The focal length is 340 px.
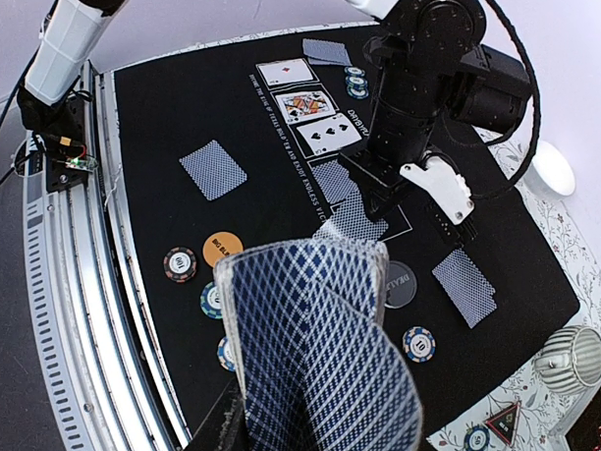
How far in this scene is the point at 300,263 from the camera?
7.2 centimetres

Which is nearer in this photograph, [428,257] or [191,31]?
[428,257]

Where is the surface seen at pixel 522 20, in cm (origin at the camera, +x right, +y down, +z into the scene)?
(41.4, -38.0, 44.4)

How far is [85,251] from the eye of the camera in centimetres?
36.9

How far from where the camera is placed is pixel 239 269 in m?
0.065

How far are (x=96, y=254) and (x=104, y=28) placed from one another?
10.59 inches

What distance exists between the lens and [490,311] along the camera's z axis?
399 mm

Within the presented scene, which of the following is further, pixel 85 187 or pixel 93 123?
pixel 93 123

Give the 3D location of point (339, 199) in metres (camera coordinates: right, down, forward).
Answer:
(0.052, -0.034, 0.446)

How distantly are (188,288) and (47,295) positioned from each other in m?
0.194

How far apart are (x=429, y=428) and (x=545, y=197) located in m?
0.419

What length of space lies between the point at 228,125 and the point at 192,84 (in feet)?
0.388

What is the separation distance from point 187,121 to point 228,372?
1.183 feet

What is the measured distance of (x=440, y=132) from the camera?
53.5cm

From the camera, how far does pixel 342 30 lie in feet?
2.071

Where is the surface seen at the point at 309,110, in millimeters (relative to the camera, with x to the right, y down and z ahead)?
(15, -183, 512)

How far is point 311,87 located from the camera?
21.30 inches

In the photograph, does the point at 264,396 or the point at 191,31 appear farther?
the point at 191,31

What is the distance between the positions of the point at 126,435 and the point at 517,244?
0.596 metres

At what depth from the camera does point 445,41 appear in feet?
0.614

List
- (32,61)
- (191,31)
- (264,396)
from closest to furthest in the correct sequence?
(264,396) → (32,61) → (191,31)

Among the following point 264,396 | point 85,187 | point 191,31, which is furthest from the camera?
point 191,31

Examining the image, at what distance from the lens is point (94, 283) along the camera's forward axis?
35.4cm
